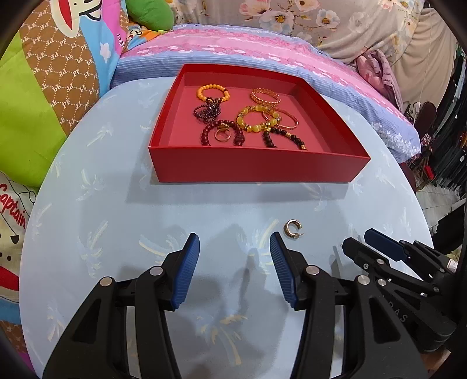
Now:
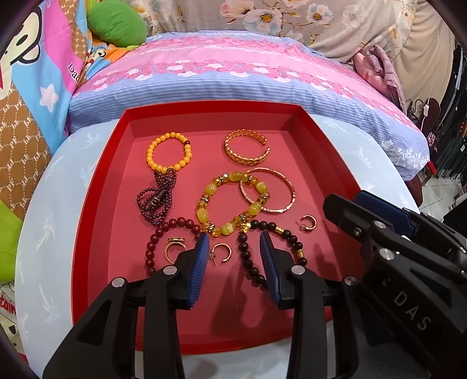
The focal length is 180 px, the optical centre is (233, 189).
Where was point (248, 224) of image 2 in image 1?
[269, 128]
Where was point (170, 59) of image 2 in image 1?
[202, 43]
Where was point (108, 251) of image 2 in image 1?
[170, 134]
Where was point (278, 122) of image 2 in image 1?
[286, 88]
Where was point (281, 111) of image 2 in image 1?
[289, 80]
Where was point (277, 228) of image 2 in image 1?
[287, 133]
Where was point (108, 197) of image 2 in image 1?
[174, 105]
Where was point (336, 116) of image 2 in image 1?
[332, 96]
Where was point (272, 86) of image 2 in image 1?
[283, 68]
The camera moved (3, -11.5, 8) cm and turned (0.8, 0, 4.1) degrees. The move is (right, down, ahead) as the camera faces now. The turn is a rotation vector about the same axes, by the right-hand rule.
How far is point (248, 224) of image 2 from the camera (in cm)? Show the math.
Match in image 1: (269, 128)
Lens distortion: small
With the camera's turn undone = (269, 128) rotated by (-0.8, 0, -4.1) degrees = (264, 128)
Disparity in y = 128 - 224 = -96 px
Pixels from centre = 128 - 189 = -61 px
Depth = (focal length × move down - pixels from centre × move ahead) / disparity = (180 × (-11.5) - (-61) × 8) / (-96) = (-2070 - (-488)) / (-96) = -1582 / (-96) = 16.5 cm
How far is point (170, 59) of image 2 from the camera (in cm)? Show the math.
Match in image 1: (202, 43)
Lens distortion: too large to triangulate
Depth by eye ≈ 35.5 cm
